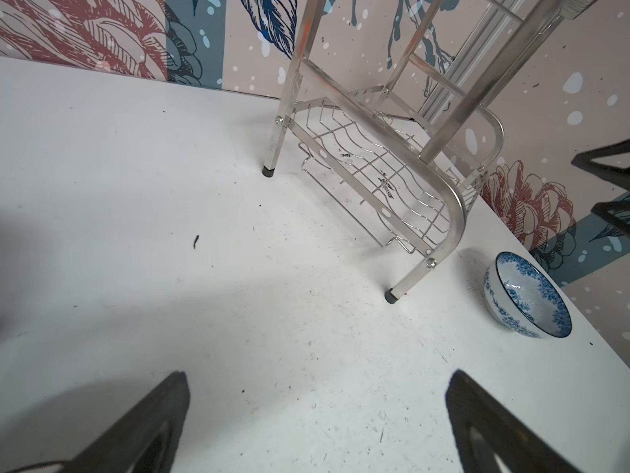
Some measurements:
Prompt: Does point (207, 86) fall at a range of less than 350 mm from the camera? True or false?
Response: false

Prompt: Does point (503, 40) fall at a range of less than 1000 mm from the camera? True or false?
Response: true

Prompt: Does point (59, 264) fall at a range of less than 90 mm from the camera? True or false?
Response: false

Prompt: Does point (24, 388) fall at a range of less than 300 mm from the camera? True or false?
Response: true

Prompt: Does point (145, 408) fall at a range of less than 100 mm from the camera? True or false?
Response: true

